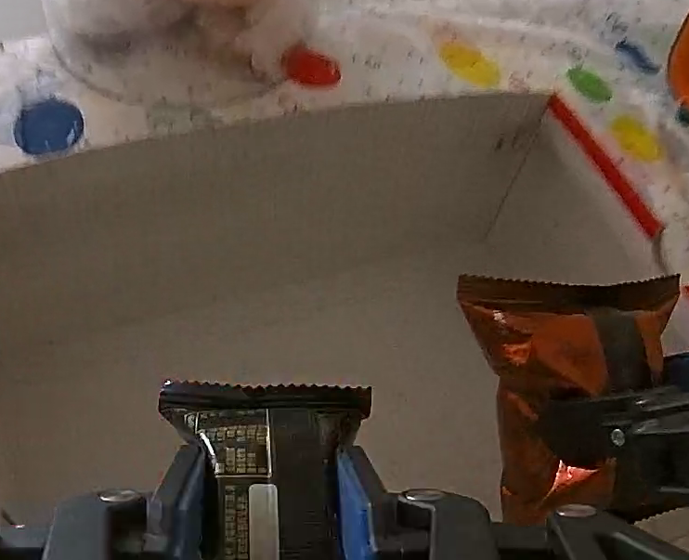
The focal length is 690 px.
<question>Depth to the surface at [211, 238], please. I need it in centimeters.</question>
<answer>29.9cm</answer>
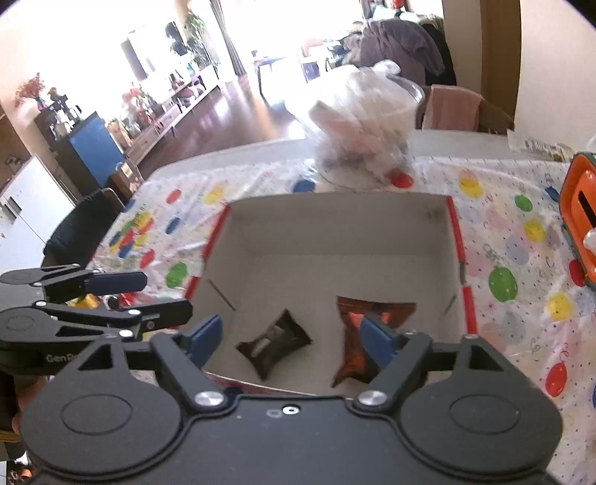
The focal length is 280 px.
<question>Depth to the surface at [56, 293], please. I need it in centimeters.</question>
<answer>15.0cm</answer>
